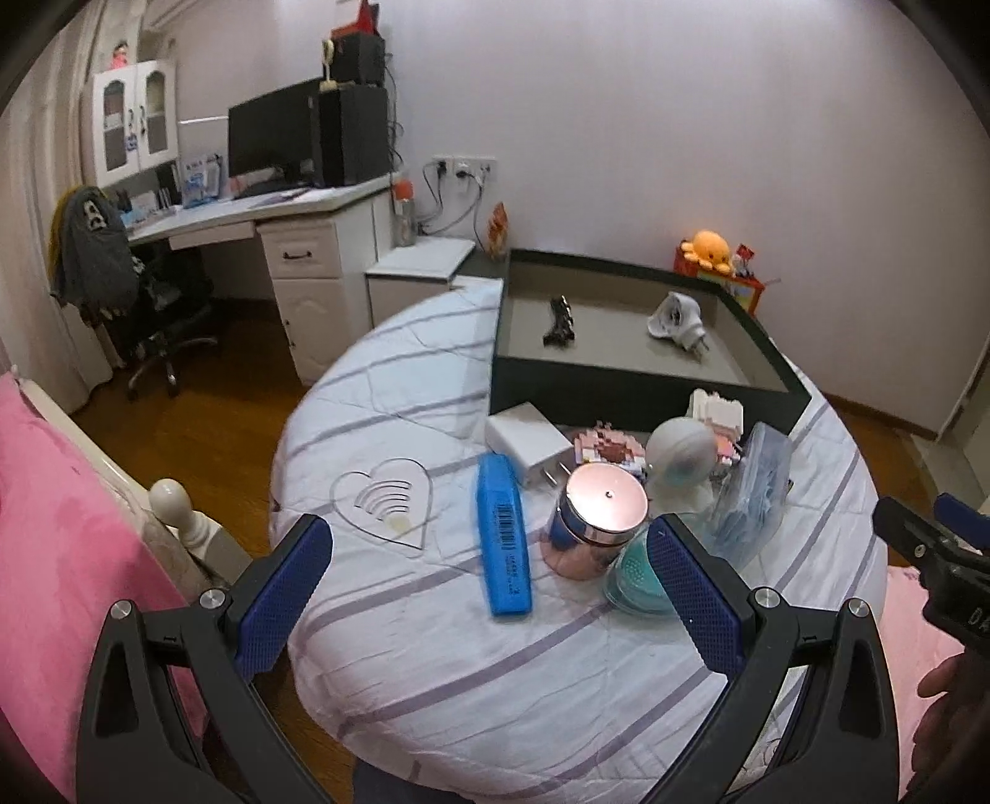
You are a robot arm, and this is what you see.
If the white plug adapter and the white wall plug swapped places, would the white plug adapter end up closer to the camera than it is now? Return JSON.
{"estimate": "no"}
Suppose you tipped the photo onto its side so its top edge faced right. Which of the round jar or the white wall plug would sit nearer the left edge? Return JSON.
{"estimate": "the round jar"}
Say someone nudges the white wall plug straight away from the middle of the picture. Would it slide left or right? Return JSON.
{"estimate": "right"}
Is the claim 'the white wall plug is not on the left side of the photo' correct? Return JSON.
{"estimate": "yes"}
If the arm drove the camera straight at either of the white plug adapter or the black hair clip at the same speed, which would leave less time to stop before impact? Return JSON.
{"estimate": "the white plug adapter"}
